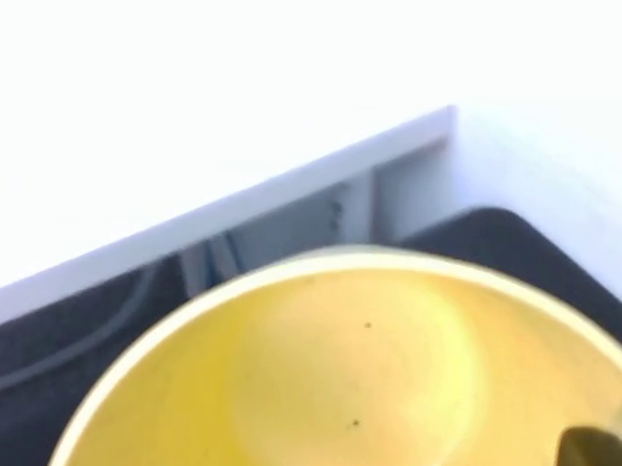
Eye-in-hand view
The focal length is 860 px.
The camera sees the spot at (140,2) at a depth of 75.3 cm.
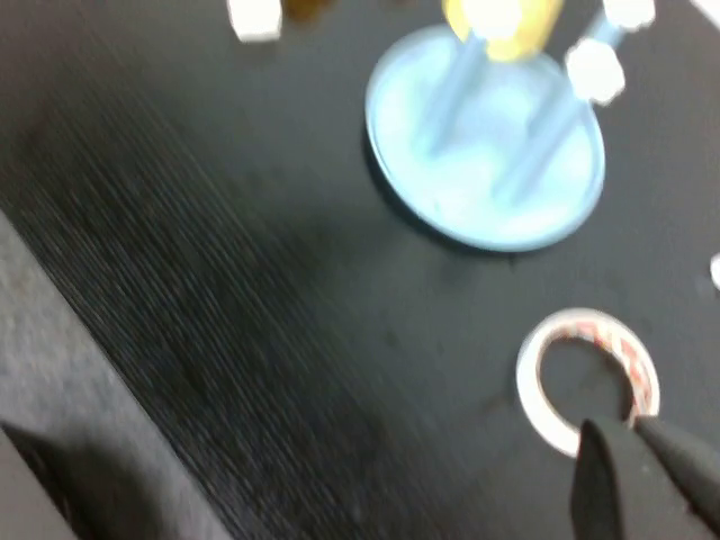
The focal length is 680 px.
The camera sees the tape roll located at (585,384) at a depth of 46.6 cm.
